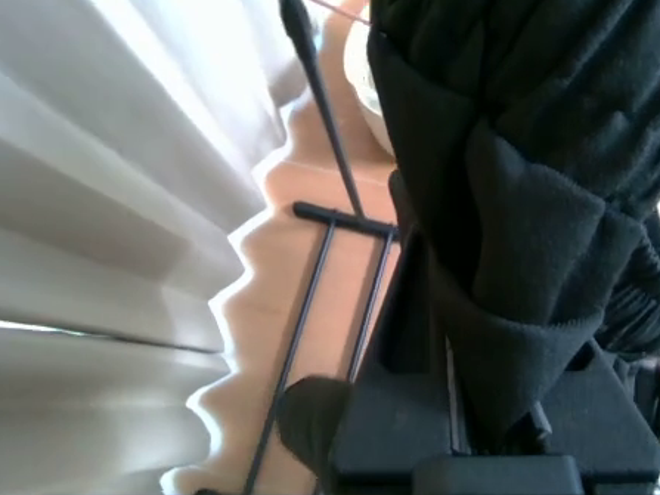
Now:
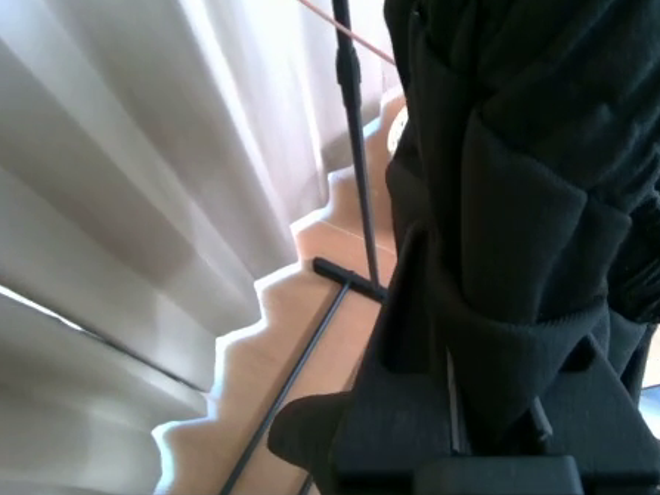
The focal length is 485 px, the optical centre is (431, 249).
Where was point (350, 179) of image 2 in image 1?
[309, 110]
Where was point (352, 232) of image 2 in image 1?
[324, 168]
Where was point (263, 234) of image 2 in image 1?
[235, 191]
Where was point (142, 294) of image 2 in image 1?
[132, 286]
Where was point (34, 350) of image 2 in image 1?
[46, 372]
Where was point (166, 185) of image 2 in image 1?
[122, 171]
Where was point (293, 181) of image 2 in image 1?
[245, 129]
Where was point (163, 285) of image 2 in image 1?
[149, 270]
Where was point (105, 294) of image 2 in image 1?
[97, 299]
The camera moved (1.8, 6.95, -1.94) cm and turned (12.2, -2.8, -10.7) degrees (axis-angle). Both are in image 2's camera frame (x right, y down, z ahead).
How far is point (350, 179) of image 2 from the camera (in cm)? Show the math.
Match in image 1: (309, 110)
Lens distortion: small
Corrected for the turn = (309, 110) rotated by (-12.2, 2.8, 10.7) degrees = (355, 200)
Shift in y = 200 - 179 = 21 px
Pixels from centre = 200 - 249 = -49 px
Depth = (focal length * move down - pixels from centre * move ahead) / shift = (485 * 6.95 - (-49) * (-1.94)) / 21 = (3370.75 - 95.06) / 21 = 3275.69 / 21 = 156.0 cm
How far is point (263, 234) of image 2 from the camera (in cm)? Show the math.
Match in image 1: (235, 191)
Lens distortion: small
Corrected for the turn = (235, 191) rotated by (-12.2, 2.8, 10.7) degrees = (268, 262)
Shift in y = 262 - 234 = 28 px
Pixels from centre = 262 - 249 = 13 px
Depth = (focal length * move down - pixels from centre * move ahead) / shift = (485 * 6.95 - 13 * (-1.94)) / 28 = (3370.75 - (-25.22)) / 28 = 3395.97 / 28 = 121.3 cm
